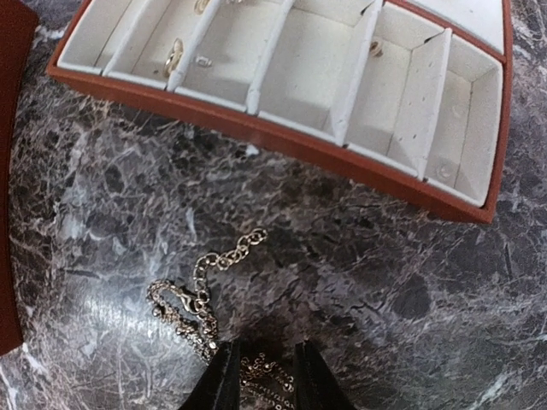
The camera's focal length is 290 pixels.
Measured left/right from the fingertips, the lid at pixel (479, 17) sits 7.7 cm right.
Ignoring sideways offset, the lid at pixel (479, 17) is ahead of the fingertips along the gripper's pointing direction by 3.2 cm.
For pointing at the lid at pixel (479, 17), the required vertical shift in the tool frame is up.
